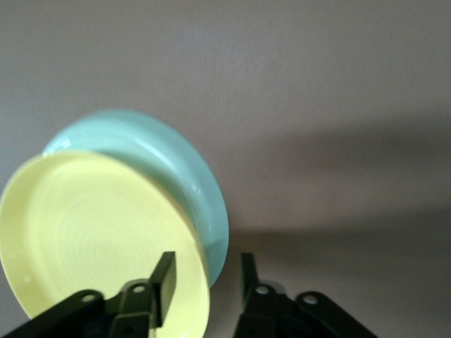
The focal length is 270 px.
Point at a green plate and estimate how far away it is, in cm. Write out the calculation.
Pixel: (182, 177)
Endpoints: (80, 119), (229, 237)
Apparent span = √((229 − 80)² + (237 − 119)²) = 190 px
Actual span ≈ 15.6 cm
Distance = focal length × actual span / apparent span = 270 × 15.6 / 190 = 22.2 cm
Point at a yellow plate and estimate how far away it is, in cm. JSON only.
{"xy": [92, 239], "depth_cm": 23.9}
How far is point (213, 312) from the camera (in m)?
0.231
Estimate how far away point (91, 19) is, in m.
0.206
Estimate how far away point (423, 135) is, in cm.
16.2
